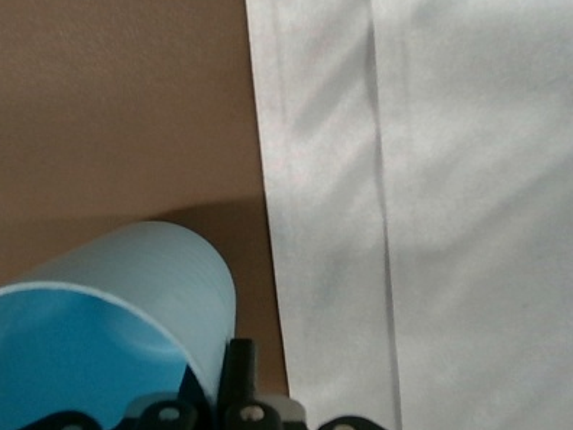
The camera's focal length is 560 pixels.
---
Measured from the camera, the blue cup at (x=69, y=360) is 8 inches away.
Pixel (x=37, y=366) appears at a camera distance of 7 inches.
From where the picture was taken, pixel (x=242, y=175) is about 8 inches away.
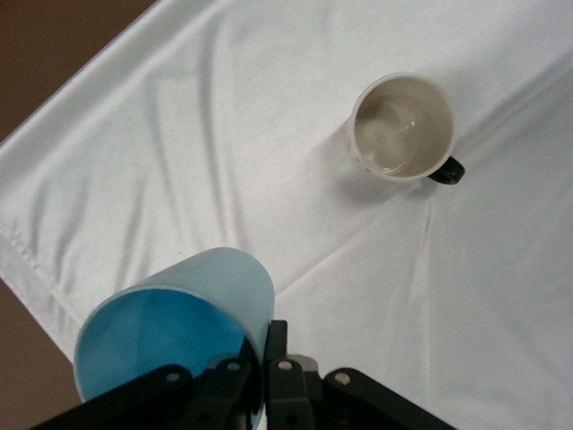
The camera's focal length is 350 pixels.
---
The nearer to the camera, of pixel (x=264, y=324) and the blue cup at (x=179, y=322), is pixel (x=264, y=324).
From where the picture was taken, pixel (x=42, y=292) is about 17 inches away.
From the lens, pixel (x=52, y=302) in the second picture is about 17 inches away.
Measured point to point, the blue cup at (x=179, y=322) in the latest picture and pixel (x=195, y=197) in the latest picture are 9 inches apart.
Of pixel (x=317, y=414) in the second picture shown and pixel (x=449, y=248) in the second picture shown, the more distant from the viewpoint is pixel (x=449, y=248) in the second picture shown.
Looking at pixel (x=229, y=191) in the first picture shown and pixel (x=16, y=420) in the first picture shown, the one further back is pixel (x=229, y=191) in the first picture shown.
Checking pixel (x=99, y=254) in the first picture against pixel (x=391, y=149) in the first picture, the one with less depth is pixel (x=99, y=254) in the first picture.
